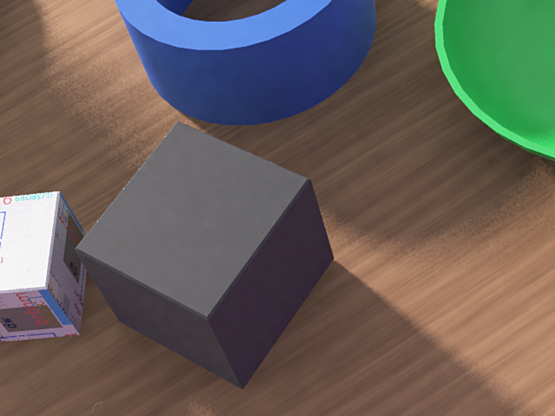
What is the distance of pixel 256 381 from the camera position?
0.434m

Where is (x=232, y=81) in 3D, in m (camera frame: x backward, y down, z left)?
(-0.476, -0.050, 0.018)

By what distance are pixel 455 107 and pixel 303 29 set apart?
71 millimetres

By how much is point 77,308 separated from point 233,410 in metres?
0.075

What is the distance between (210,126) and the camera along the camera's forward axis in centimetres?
50.3

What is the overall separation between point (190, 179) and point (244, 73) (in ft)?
0.226

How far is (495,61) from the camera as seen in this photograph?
48.1 centimetres

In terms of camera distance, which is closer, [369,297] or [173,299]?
[173,299]

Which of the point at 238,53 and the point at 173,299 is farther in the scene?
the point at 238,53

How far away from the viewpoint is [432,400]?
41.7cm

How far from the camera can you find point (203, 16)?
539mm

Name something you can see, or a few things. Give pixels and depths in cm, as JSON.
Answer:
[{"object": "box", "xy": [209, 251], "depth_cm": 40.3}]

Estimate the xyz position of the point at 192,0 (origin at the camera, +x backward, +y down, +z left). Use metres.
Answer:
(-0.545, -0.094, 0.038)

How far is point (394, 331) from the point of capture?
0.434m

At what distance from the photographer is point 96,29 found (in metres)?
0.547

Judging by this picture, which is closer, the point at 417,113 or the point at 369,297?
the point at 369,297

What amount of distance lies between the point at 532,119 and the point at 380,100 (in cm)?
6.4

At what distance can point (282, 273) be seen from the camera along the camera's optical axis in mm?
422
